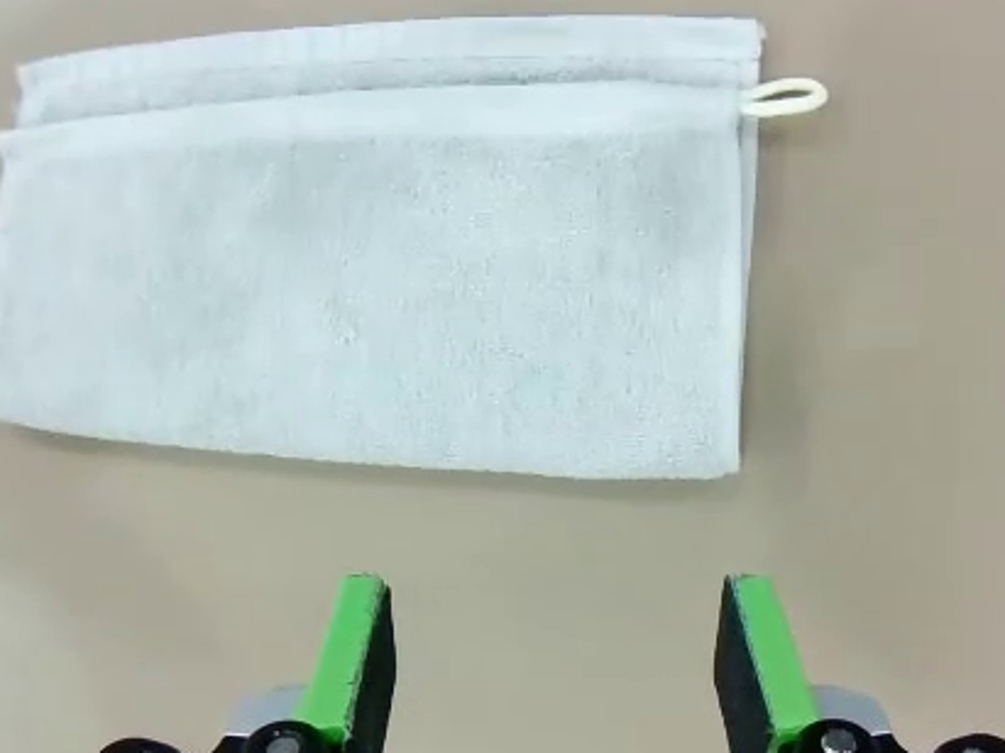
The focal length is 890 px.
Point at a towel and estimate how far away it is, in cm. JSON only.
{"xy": [394, 243], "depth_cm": 35.8}
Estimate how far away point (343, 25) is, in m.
0.357
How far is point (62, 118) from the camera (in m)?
0.386
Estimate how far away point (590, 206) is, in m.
0.341
